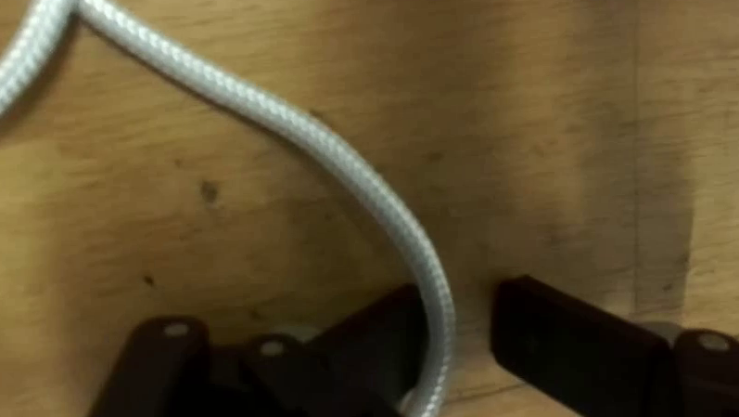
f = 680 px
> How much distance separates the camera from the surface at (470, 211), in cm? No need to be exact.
15 centimeters
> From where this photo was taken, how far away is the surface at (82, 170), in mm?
132 millimeters
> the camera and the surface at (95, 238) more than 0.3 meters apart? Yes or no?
No
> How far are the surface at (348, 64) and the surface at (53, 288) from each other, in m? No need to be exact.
0.08 meters
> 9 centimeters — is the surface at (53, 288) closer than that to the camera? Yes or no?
No
